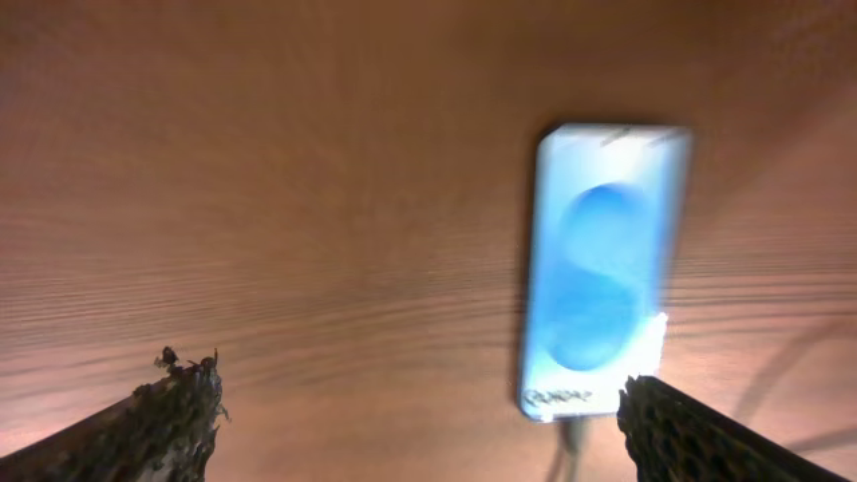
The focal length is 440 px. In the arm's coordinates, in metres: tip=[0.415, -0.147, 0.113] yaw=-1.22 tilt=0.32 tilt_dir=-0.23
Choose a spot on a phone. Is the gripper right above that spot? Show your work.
Phone: pixel (611, 169)
Where the gripper would land: (382, 261)
Gap right in the image ≈ 0.116 m
Gap up in the image ≈ 0.047 m
Image right, in the arm's axes = (cos(yaw), sin(yaw)) = (cos(-1.22), sin(-1.22)) = (0.344, -0.939)
Image up, in the arm's axes = (-sin(yaw), cos(yaw)) = (0.939, 0.344)
Move = gap right × image right + gap up × image up = 0.116 × (0.344, -0.939) + 0.047 × (0.939, 0.344) = (0.084, -0.093) m
Goal = tip + move = (0.415, -0.147) + (0.084, -0.093) = (0.499, -0.240) m
Length of the move = √(0.084² + (-0.093)²) = 0.125 m
Lined up (within 0.02 m)? 0.125 ≥ 0.02, so no
